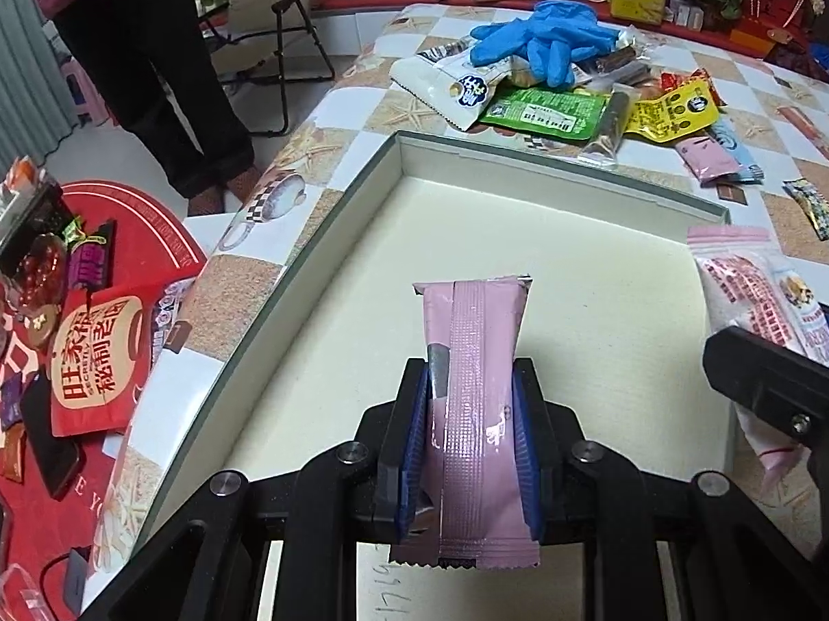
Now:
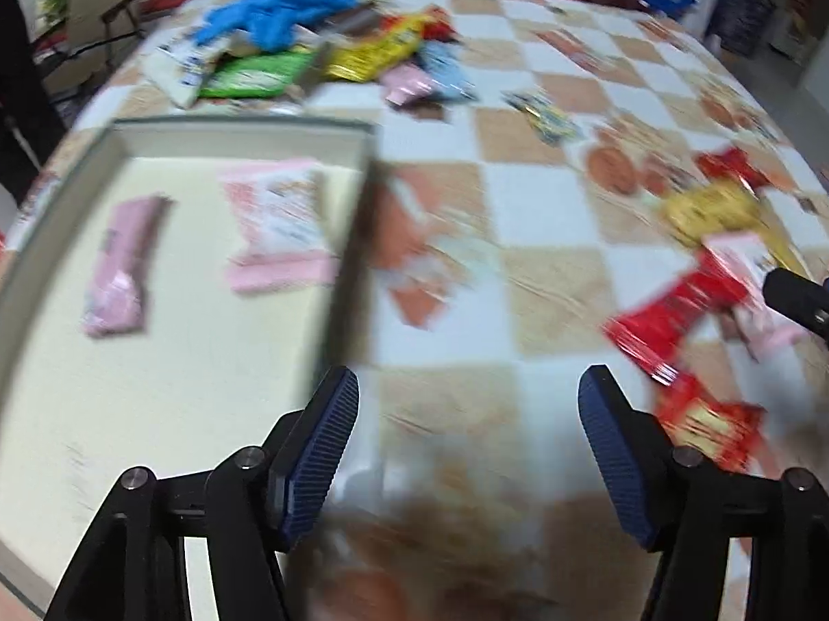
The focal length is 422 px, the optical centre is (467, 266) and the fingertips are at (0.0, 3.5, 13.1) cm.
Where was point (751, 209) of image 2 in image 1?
out of view
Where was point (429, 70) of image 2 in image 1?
[722, 144]
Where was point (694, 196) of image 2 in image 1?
out of view
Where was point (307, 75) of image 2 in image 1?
[614, 127]
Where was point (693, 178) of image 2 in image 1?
out of view
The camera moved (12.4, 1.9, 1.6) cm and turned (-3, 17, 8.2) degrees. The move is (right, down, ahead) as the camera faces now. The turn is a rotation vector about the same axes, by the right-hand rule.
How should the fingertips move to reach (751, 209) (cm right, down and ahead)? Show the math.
Same point in image 1: out of view, so can't triangulate
Depth ≈ 24.0 cm
Right of the camera ≈ 19.6 cm
Down from the camera ≈ -4.0 cm
Offset = (right, down, depth) - fingertips = (19.6, -4.0, 24.0) - (0.0, 3.5, 13.1) = (19.6, -7.5, 10.9) cm
Would the fingertips close on that exact spot? no
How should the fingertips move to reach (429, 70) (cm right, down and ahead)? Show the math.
Same point in image 1: (722, 144)
Lens distortion: too large to triangulate
Depth ≈ 29.7 cm
Right of the camera ≈ -2.9 cm
Down from the camera ≈ -15.1 cm
Offset = (right, down, depth) - fingertips = (-2.9, -15.1, 29.7) - (0.0, 3.5, 13.1) = (-2.9, -18.6, 16.6) cm
Would the fingertips close on that exact spot? no
